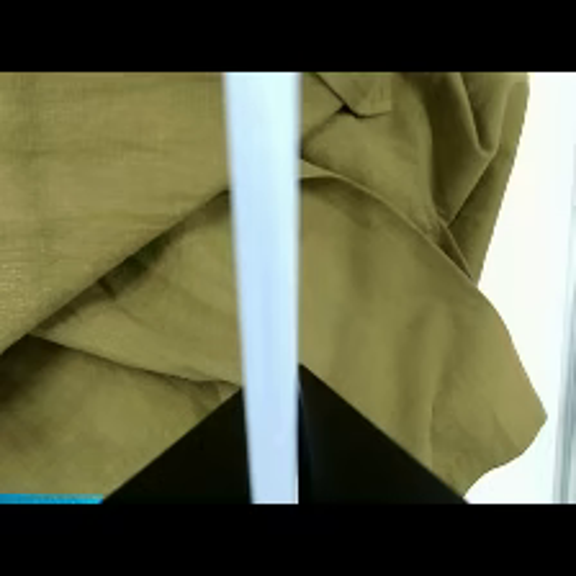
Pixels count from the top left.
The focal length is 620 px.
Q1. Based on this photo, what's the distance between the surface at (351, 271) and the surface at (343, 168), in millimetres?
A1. It comes to 50 mm.

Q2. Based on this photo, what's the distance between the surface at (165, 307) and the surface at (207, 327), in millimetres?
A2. It comes to 20 mm.

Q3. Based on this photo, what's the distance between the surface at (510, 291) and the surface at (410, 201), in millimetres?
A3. It comes to 87 mm.

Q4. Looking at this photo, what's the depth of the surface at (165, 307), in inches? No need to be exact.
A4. The surface at (165, 307) sits about 11 in away.

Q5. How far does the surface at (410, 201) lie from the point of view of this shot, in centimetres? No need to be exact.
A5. Depth: 31 cm.

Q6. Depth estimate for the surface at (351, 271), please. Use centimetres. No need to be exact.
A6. Maybe 30 cm.

